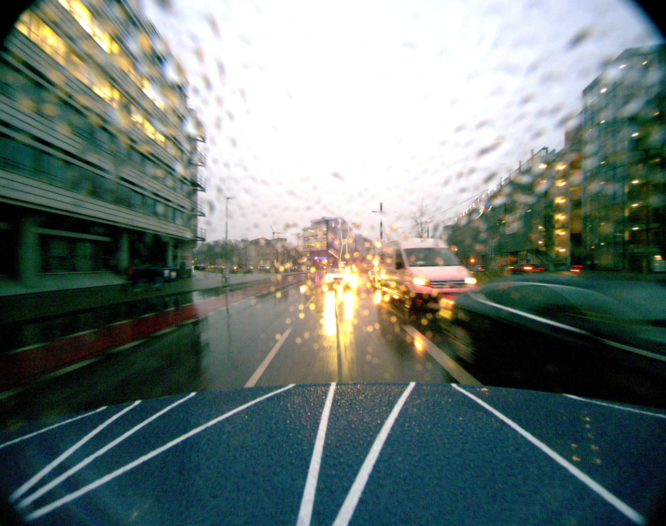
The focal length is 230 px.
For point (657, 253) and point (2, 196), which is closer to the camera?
point (2, 196)

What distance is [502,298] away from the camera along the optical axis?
294cm

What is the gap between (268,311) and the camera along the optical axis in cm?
869

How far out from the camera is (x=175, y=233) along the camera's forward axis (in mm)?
23168

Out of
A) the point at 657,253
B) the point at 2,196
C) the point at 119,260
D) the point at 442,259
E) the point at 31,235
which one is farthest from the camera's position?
the point at 657,253

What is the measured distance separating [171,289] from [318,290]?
10550 mm

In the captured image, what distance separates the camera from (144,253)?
27165mm

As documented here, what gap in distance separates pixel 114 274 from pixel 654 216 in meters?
58.8

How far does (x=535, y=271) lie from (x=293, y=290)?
1026 inches

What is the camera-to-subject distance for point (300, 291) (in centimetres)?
1480

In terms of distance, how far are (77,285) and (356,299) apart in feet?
54.3

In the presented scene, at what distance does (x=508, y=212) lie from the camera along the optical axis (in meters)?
64.0

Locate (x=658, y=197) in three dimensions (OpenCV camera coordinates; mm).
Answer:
(41297, -8667, 29795)

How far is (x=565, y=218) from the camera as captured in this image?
43.6m

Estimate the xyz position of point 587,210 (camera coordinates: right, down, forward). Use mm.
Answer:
(5873, -1279, 5418)

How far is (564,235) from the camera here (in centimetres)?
4366

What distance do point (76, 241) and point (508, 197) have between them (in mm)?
78462

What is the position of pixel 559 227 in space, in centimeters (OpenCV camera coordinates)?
(4161, -709, 4319)

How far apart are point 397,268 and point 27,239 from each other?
1751cm

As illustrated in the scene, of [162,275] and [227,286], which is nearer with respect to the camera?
[162,275]

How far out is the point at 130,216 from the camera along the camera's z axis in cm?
1731

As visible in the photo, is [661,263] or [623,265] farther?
[623,265]

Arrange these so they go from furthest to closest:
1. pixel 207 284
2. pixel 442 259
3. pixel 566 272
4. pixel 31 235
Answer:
pixel 566 272 > pixel 207 284 > pixel 31 235 > pixel 442 259
